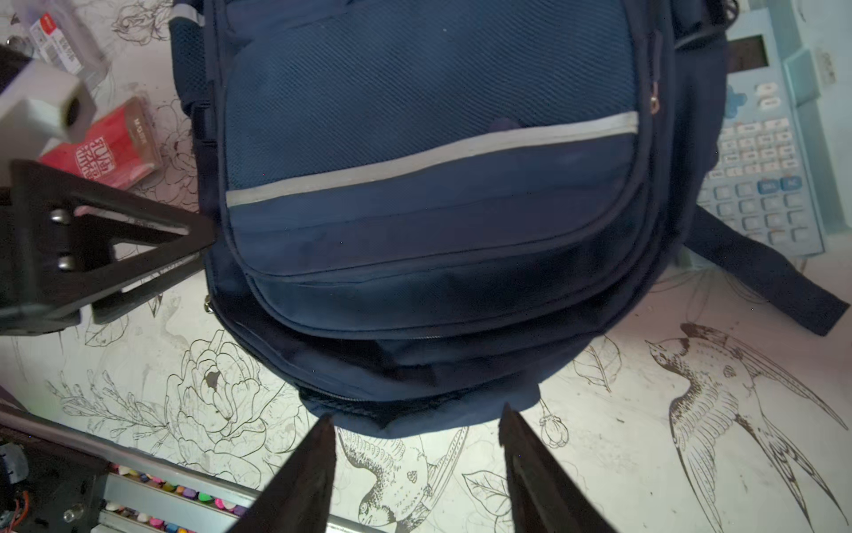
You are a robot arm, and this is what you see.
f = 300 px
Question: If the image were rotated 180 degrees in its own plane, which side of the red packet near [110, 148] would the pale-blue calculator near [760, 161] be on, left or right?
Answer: left

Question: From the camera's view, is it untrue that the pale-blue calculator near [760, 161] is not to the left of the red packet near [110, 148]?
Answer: no

